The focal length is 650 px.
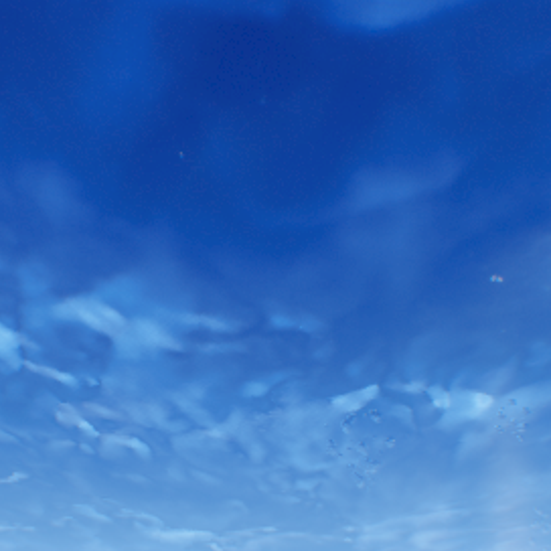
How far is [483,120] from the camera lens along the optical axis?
848 cm

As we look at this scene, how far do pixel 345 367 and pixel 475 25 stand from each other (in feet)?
22.6

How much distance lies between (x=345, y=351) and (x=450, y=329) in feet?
6.27

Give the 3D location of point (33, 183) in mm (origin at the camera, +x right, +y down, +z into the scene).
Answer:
(-3249, -1169, 8816)

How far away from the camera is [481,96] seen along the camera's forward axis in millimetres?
8212

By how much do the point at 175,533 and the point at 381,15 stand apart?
18.9 meters

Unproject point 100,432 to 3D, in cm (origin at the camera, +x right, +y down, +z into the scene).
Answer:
(-422, 377, 1485)

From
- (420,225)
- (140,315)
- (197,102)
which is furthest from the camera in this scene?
(140,315)

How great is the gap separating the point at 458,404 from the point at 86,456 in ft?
30.4

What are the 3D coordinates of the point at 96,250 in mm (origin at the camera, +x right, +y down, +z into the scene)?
(-2732, -329, 9878)

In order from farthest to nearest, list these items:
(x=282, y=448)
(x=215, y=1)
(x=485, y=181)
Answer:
1. (x=282, y=448)
2. (x=485, y=181)
3. (x=215, y=1)

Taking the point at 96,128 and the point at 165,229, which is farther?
the point at 165,229

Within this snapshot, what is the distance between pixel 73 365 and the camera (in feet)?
40.8

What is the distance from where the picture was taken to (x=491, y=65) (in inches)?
312

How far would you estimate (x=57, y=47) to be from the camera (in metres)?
7.40

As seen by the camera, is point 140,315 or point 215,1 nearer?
point 215,1

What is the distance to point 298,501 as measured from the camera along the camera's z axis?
19064mm

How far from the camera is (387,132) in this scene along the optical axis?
853 cm

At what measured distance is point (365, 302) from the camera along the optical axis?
1121 cm

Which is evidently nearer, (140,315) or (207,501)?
(140,315)

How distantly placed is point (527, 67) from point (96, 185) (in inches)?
209

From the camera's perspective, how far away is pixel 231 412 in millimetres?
14219

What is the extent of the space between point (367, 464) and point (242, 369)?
19.8ft
